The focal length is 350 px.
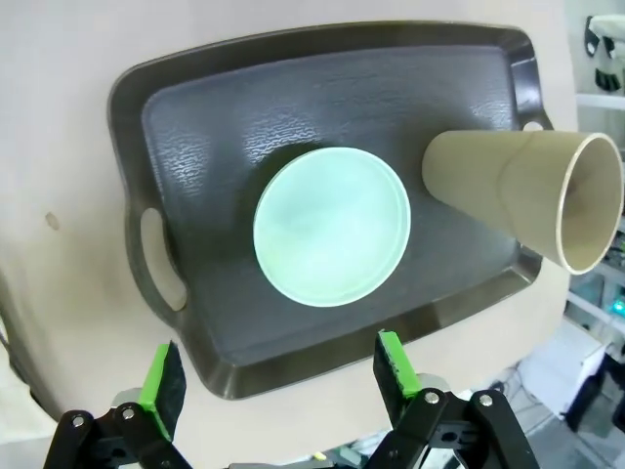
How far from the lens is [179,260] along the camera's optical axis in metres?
0.27

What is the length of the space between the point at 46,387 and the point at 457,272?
1.475ft

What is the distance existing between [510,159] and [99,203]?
0.29m

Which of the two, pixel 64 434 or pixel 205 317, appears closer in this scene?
pixel 64 434

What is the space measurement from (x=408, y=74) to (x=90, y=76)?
258mm

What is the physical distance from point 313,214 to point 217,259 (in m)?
0.09

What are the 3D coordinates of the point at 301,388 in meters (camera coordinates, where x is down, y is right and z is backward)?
(0.153, -0.004, -0.349)

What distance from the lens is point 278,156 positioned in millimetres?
266

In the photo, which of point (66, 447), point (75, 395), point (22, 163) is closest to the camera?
point (66, 447)

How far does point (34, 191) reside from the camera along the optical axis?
0.743 feet

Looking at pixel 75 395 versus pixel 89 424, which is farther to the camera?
pixel 75 395

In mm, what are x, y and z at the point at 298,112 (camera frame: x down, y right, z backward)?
(-98, -5, -259)

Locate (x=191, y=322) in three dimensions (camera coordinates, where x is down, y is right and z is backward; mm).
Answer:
(68, -94, -281)

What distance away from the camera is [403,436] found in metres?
0.08

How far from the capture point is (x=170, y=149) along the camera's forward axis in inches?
9.60

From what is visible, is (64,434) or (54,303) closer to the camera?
(64,434)

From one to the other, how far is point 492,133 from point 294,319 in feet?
0.75

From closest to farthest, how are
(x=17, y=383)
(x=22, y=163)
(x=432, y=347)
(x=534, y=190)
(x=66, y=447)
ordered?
1. (x=66, y=447)
2. (x=534, y=190)
3. (x=22, y=163)
4. (x=17, y=383)
5. (x=432, y=347)

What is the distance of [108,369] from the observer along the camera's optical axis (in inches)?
11.36

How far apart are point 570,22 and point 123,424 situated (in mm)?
2361

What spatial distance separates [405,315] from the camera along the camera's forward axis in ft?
1.13

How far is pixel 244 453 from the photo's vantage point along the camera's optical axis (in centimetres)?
36.3

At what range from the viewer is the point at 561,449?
2127 millimetres
